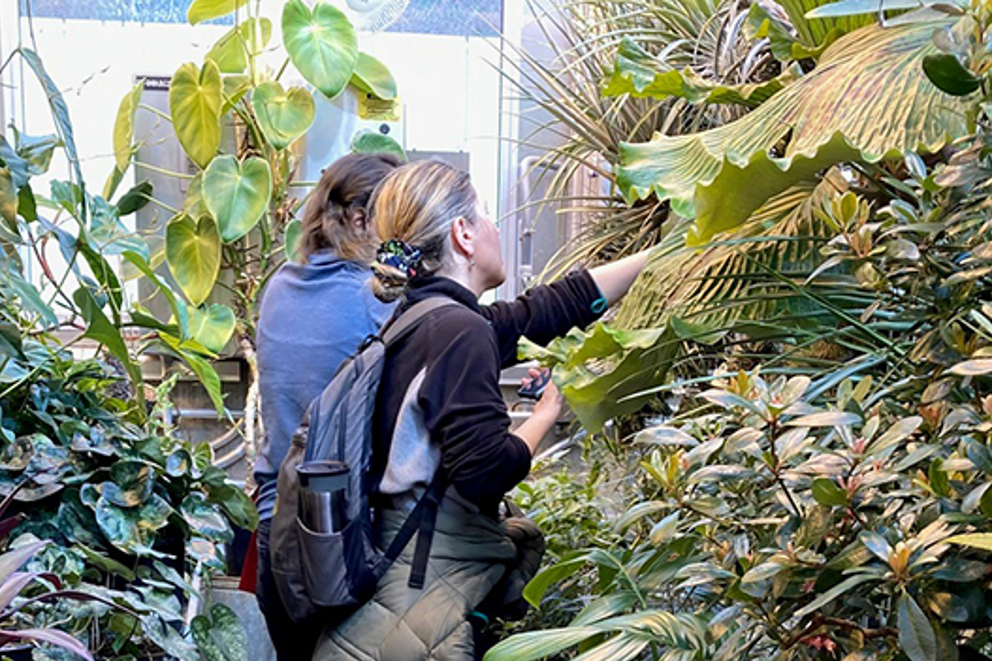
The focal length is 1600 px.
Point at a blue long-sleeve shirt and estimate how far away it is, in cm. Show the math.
Location: (305, 345)
Edge pixels: (256, 511), (339, 258)
Size in the image = sqrt((339 - 256)**2 + (511 - 258)**2) = 266 px
Physical size ~ 48.1 cm
Depth = focal length * physical size / size in the image = 1600 * 48.1 / 266 = 289.3 cm
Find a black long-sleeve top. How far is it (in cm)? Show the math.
Location: (473, 379)
Edge pixels: (375, 486), (576, 272)
Size in the image = sqrt((576 - 375)**2 + (486 - 272)**2) = 294 px
Physical size ~ 43.3 cm
Depth = focal length * physical size / size in the image = 1600 * 43.3 / 294 = 235.6 cm
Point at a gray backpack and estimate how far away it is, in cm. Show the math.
Location: (339, 492)
Edge pixels: (317, 620), (403, 311)
Size in the image = sqrt((403 - 317)**2 + (620 - 311)**2) = 321 px
Physical size ~ 47.4 cm
Depth = focal length * physical size / size in the image = 1600 * 47.4 / 321 = 236.3 cm
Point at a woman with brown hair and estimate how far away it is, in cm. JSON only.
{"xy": [313, 354], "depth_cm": 288.9}
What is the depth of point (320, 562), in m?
2.323
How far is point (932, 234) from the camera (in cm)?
151.0
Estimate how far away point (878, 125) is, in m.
1.775
